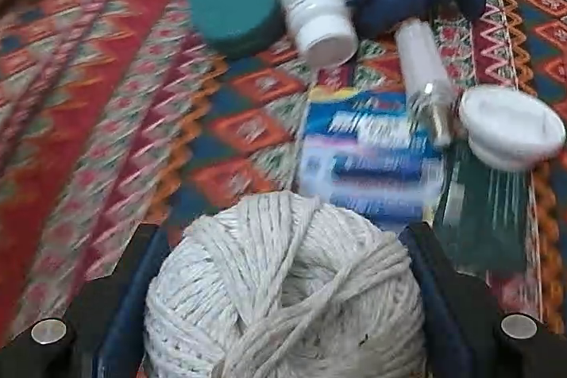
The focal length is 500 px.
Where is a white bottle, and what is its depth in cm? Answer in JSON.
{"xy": [318, 21], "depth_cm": 31.7}
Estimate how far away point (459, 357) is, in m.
0.063
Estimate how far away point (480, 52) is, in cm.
33.3
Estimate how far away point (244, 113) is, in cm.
31.2
